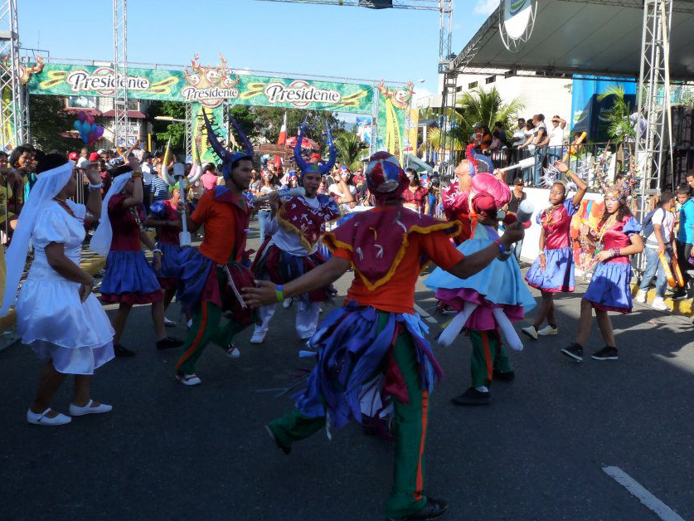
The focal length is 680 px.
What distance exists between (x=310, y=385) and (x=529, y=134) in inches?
597

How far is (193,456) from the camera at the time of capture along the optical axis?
420 centimetres

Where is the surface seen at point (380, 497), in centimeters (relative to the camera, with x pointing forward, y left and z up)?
(369, -18, -130)

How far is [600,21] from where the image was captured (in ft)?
56.2

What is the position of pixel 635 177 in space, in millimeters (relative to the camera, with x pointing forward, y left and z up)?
(11829, -5094, 1456)

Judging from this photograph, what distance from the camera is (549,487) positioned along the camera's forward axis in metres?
3.83

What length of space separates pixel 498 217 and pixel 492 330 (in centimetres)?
153

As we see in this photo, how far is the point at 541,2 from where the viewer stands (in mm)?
15721

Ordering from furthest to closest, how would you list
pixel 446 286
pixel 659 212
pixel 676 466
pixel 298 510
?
pixel 659 212 → pixel 446 286 → pixel 676 466 → pixel 298 510

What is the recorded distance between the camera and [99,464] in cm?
408

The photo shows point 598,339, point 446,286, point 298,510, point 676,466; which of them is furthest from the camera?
point 598,339

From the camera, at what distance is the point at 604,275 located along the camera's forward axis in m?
6.65

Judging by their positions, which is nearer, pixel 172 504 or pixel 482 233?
pixel 172 504

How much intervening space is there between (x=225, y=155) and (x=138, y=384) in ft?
6.66

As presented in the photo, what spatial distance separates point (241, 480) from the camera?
3869mm

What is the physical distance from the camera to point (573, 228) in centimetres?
929

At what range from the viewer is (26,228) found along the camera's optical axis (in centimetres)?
422

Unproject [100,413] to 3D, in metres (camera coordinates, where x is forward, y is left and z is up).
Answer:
(4.92, 1.78, -1.11)

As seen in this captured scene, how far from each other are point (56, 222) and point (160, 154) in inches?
700

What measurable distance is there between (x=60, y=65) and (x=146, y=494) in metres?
23.7

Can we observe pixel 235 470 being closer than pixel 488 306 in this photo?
Yes

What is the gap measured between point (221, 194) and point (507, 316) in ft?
8.28

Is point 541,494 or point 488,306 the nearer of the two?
point 541,494
